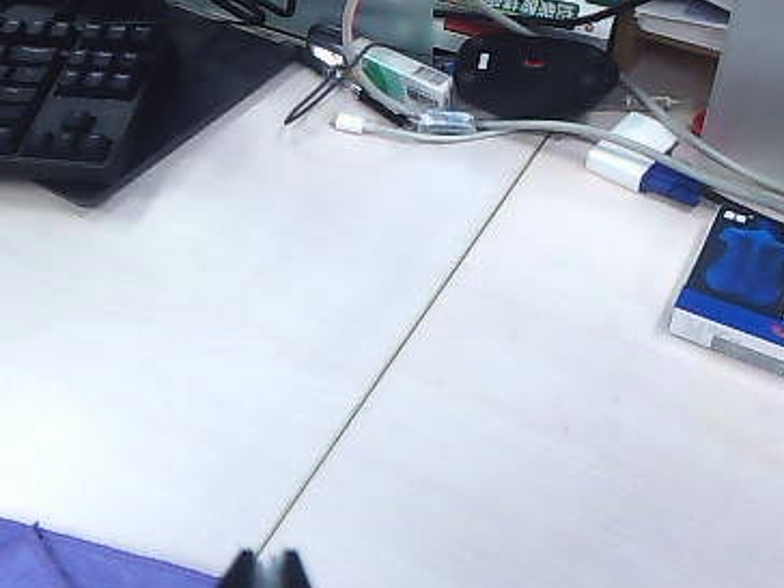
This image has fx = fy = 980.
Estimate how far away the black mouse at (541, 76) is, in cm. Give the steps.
Real size ≈ 11.0 cm
Edges: (455, 76), (619, 76)
Apparent size = 619 − 455 = 164 px
Distance from the camera = focal length × real size / apparent size = 980 × 11.0 / 164 = 65.7 cm
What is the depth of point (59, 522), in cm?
48.5
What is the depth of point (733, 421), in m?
0.510
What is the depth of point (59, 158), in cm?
63.3
